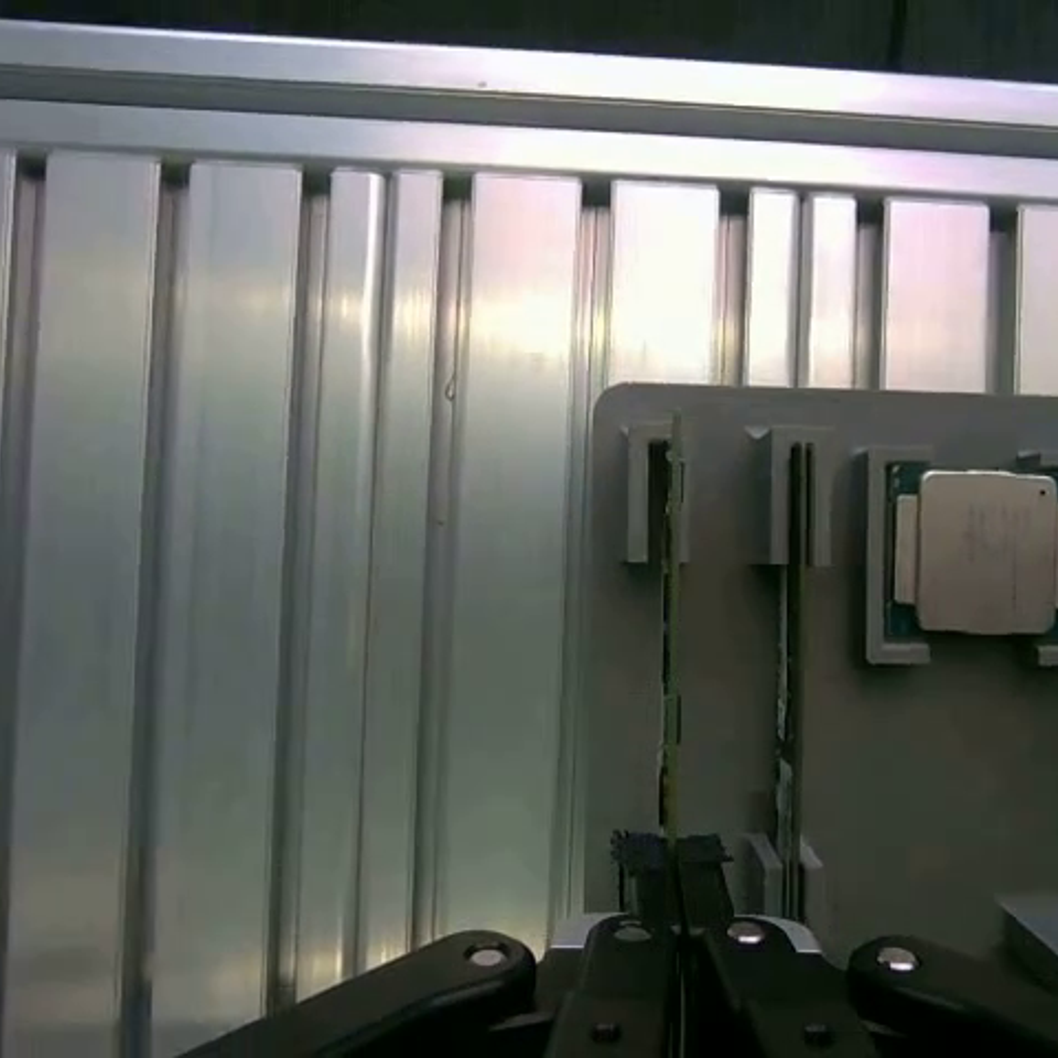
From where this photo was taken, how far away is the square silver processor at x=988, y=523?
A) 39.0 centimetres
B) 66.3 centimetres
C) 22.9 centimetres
C)
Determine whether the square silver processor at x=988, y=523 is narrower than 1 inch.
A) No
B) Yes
A)
